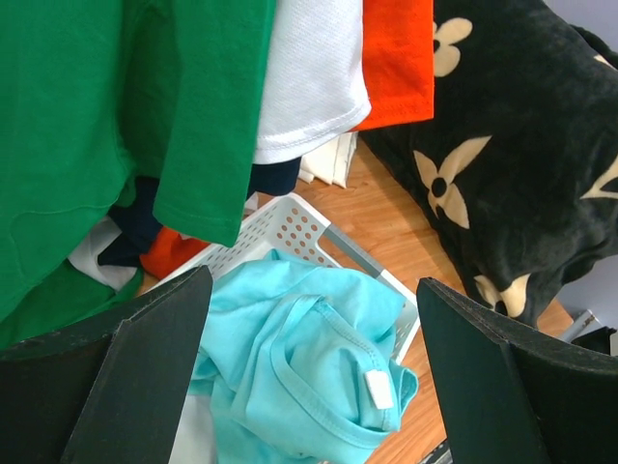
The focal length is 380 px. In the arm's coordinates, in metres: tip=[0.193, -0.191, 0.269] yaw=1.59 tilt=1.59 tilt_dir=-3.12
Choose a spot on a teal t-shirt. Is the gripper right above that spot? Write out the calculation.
Teal t-shirt: pixel (309, 358)
Spot straight below the gripper: (195, 430)
Error right in the image ≈ 0.066 m
Error up in the image ≈ 0.043 m
Image right, in the arm's axes = (cos(yaw), sin(yaw)) = (cos(1.59), sin(1.59)) = (-0.019, 1.000)
Image up, in the arm's axes = (-sin(yaw), cos(yaw)) = (-1.000, -0.019)
Move = error right × image right + error up × image up = 0.066 × (-0.019, 1.000) + 0.043 × (-1.000, -0.019) = (-0.044, 0.065) m
Goal = tip + move = (0.193, -0.191) + (-0.044, 0.065) = (0.149, -0.126) m
Length of the move = √((-0.044)² + 0.065²) = 0.078 m
Lined up (within 0.02 m)? 0.078 ≥ 0.02, so no
